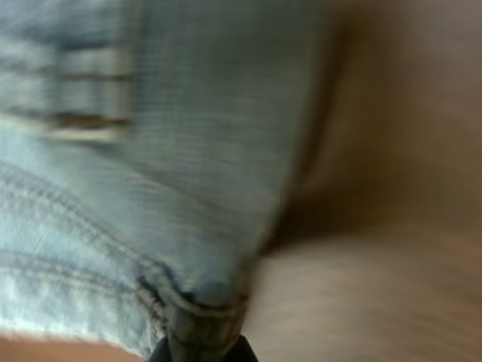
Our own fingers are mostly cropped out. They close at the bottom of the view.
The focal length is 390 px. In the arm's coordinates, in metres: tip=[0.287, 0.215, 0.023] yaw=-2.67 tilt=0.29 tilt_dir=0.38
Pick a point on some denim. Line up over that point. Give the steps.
Denim: at (60, 136)
Going straight down, the gripper lands at: (229, 283)
Error right in the picture ≈ -0.058 m
Error up in the picture ≈ 0.043 m
Picture right, in the arm's axes = (cos(yaw), sin(yaw)) = (cos(-2.67), sin(-2.67)) = (-0.891, -0.454)
Picture up, in the arm's axes = (-sin(yaw), cos(yaw)) = (0.454, -0.891)
Move = error right * picture right + error up * picture up = -0.058 * (-0.891, -0.454) + 0.043 * (0.454, -0.891) = (0.071, -0.012) m
Goal = tip + move = (0.287, 0.215) + (0.071, -0.012) = (0.358, 0.203) m
Length of the move = sqrt(0.071^2 + (-0.012)^2) = 0.072 m
Lined up already (within 0.02 m)? 0.072 >= 0.02, so no
